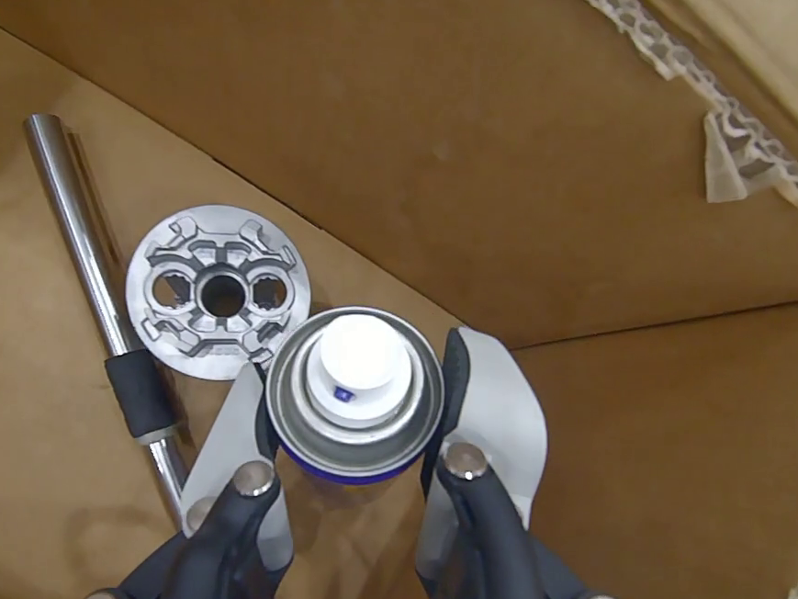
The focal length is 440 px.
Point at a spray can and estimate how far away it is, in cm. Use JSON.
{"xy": [354, 384], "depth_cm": 8.8}
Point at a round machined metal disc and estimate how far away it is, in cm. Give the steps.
Position in the image: (215, 289)
Edges: (157, 356), (272, 223)
Size in pixels = sqrt((272 - 157)^2 + (356 - 223)^2) = 176 px
Real size: about 5.9 cm
Depth = focal length * real size / size in pixels = 440 * 5.9 / 176 = 14.8 cm
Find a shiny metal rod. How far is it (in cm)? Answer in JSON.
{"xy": [73, 202], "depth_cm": 17.4}
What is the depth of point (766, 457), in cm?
9.7
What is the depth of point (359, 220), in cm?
18.3
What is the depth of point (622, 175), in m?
0.098
